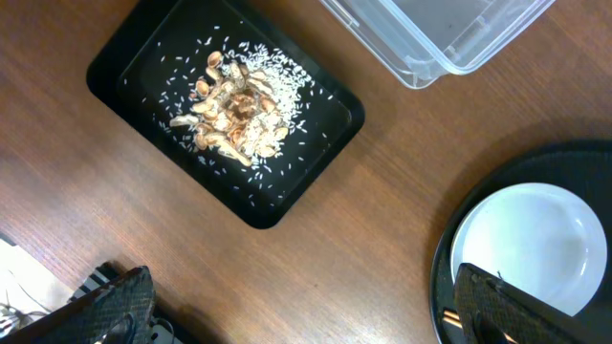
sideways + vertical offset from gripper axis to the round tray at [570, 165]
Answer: Right: 0.323 m / down: 0.086 m.
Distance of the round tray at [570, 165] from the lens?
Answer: 0.377 m.
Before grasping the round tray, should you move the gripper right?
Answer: Yes.
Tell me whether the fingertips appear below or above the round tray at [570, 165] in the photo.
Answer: Below.
